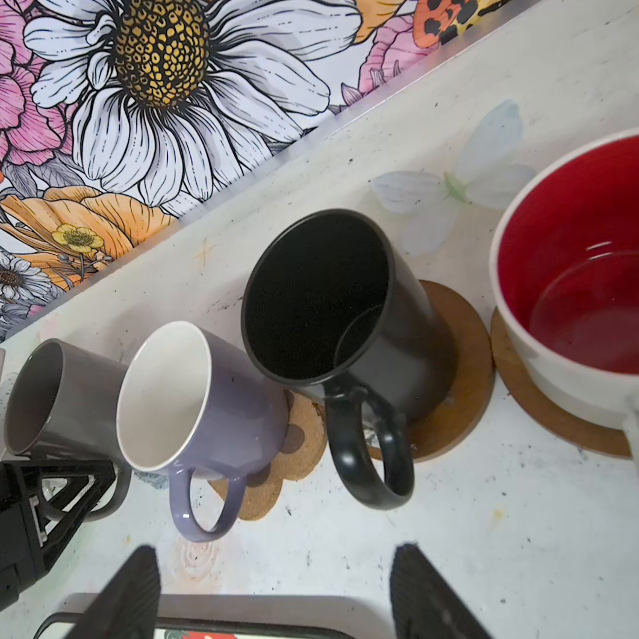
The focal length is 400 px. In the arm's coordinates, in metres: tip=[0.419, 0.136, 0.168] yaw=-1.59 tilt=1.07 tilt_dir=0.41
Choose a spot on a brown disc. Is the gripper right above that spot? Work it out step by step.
Brown disc: pixel (468, 355)
Spot straight below the gripper: (455, 555)
Offset right in the picture ~ 0.028 m
Offset up in the picture ~ 0.094 m
Picture right, in the arm's axes = (cos(yaw), sin(yaw)) = (cos(-1.59), sin(-1.59)) = (-0.019, -1.000)
Picture up, in the arm's axes = (-sin(yaw), cos(yaw)) = (1.000, -0.019)
Move = offset right * picture right + offset up * picture up = 0.028 * (-0.019, -1.000) + 0.094 * (1.000, -0.019) = (0.093, -0.030) m
New position = tip + move = (0.419, 0.136) + (0.093, -0.030) = (0.512, 0.106) m
Length of the move = sqrt(0.093**2 + (-0.030)**2) = 0.098 m
Lined up (within 0.02 m)? 0.098 >= 0.02, so no
